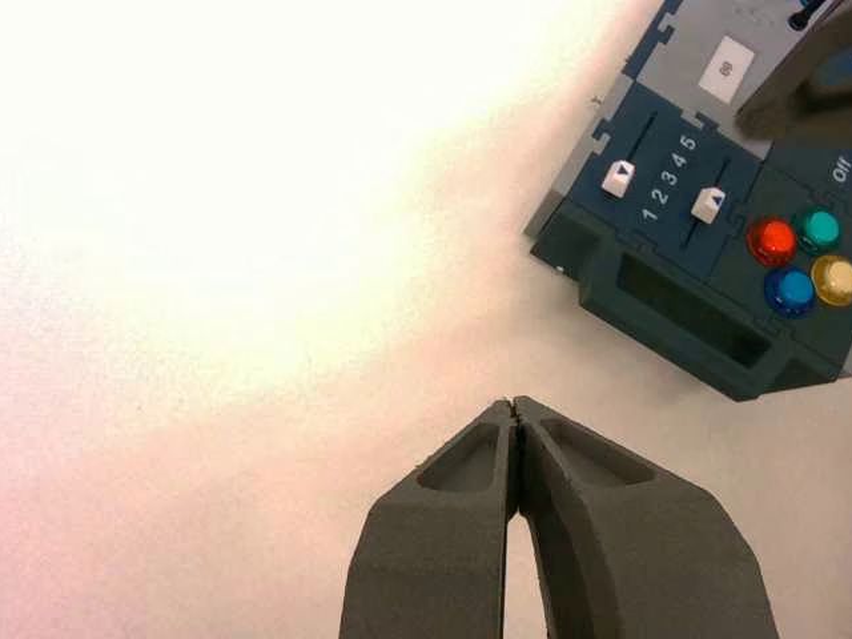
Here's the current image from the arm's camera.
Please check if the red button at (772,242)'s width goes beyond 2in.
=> No.
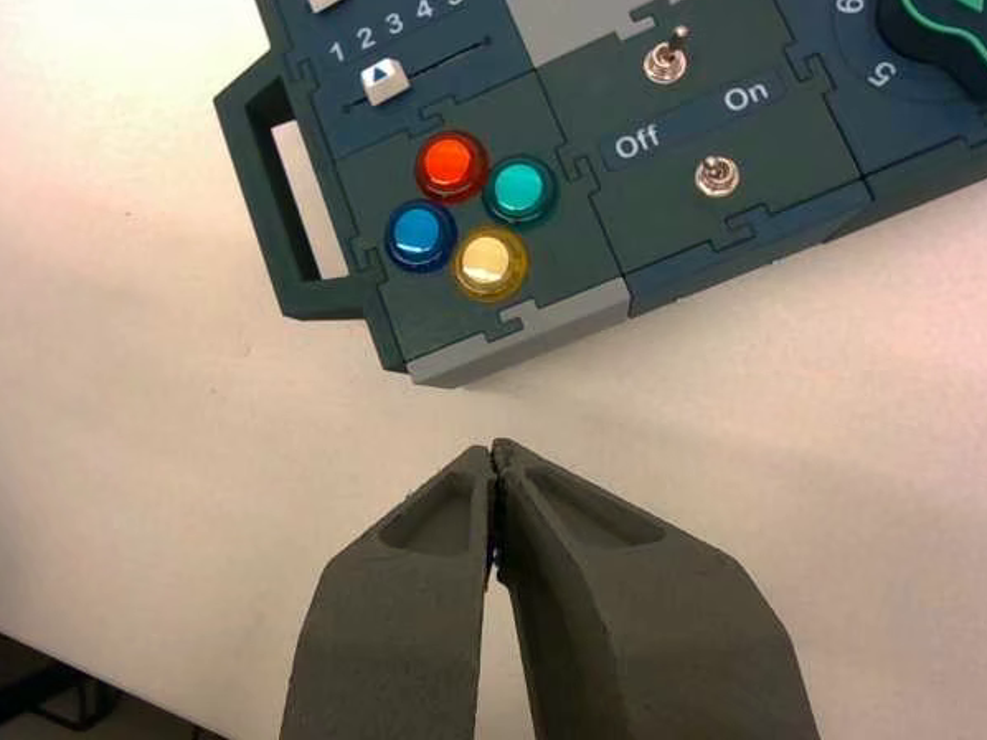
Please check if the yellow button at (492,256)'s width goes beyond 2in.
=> No.
